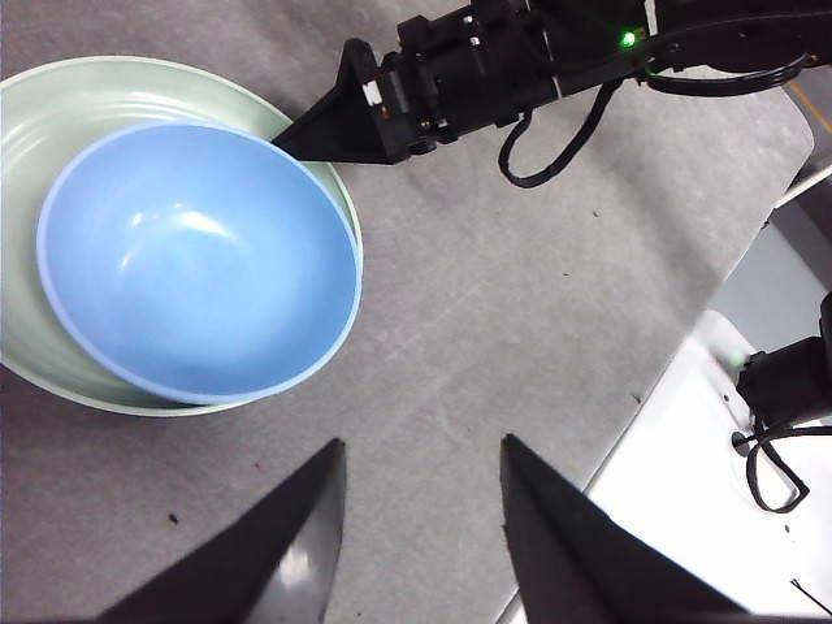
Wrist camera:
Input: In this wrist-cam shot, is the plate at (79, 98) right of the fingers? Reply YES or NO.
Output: NO
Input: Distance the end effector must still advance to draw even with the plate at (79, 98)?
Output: Approximately 20.9cm
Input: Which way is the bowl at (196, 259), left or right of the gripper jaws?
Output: Left
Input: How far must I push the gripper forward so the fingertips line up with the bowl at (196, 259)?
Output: Approximately 19.3cm
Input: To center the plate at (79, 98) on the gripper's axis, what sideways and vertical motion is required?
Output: Left by 17.3cm / up by 6.8cm
